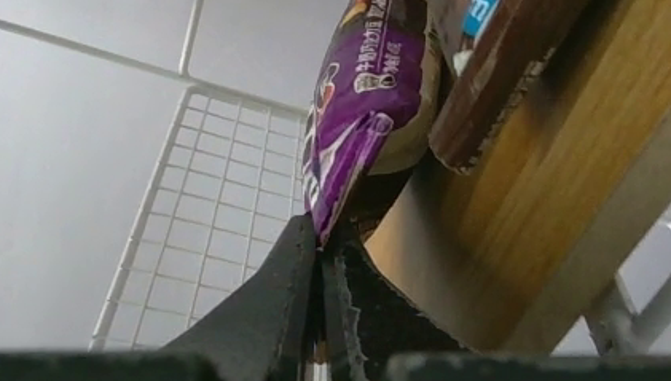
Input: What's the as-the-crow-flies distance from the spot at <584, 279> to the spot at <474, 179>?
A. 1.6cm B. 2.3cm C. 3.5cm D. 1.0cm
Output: C.
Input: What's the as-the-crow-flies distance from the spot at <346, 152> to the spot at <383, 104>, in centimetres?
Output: 1.1cm
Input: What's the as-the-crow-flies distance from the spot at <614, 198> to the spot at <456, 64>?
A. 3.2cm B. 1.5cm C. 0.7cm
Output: A.
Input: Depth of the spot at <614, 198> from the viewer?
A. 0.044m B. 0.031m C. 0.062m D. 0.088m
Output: D.
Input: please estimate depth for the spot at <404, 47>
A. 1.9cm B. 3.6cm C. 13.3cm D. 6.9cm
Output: C.
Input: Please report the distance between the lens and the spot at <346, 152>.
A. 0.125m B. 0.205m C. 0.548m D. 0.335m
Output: A.
